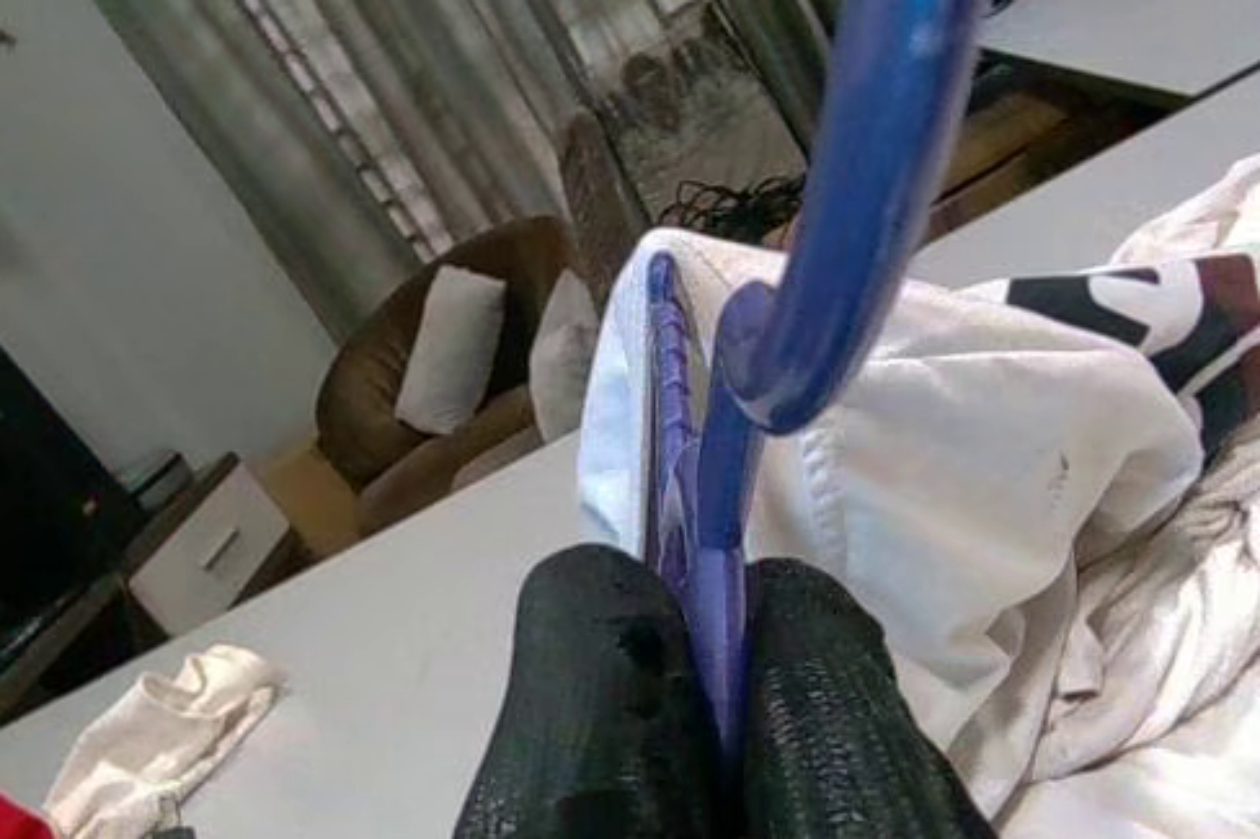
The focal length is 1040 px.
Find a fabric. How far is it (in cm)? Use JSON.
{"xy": [161, 742], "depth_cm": 70.7}
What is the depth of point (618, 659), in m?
0.071
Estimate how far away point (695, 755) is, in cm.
6.8
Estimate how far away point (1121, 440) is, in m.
0.250
